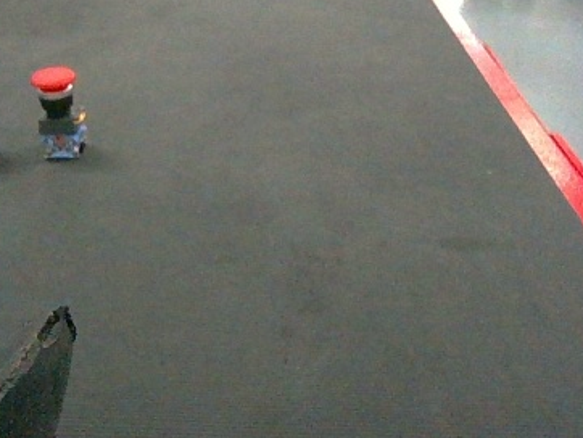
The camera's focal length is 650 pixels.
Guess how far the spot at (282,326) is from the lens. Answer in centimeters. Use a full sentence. The spot at (282,326) appears at a camera distance of 41.5 centimeters.
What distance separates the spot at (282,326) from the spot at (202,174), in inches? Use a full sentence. The straight-line distance between the spot at (282,326) and the spot at (202,174) is 7.9 inches.
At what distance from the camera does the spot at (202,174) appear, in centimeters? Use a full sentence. The distance from the camera to the spot at (202,174) is 56.9 centimeters.
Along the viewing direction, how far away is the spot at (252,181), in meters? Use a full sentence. The spot at (252,181) has a depth from the camera of 0.561 meters.
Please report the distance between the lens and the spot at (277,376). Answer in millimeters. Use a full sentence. The distance from the camera to the spot at (277,376) is 381 millimeters.
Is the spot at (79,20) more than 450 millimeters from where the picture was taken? yes
